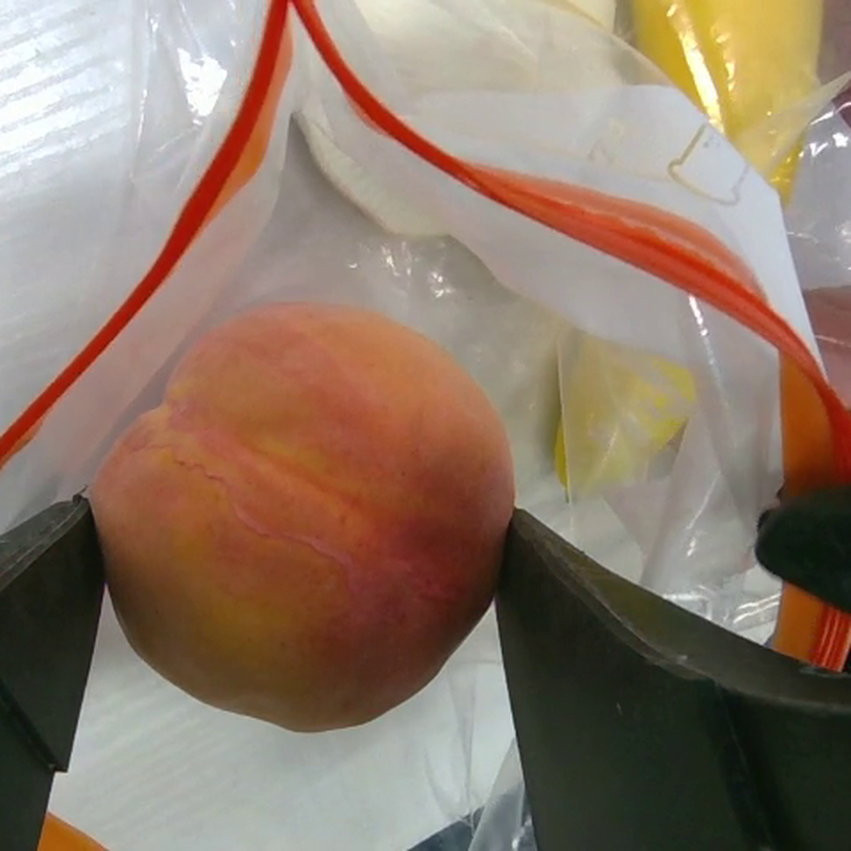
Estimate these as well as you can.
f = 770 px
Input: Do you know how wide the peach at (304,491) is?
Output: 64 millimetres
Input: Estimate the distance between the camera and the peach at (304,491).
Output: 122 millimetres
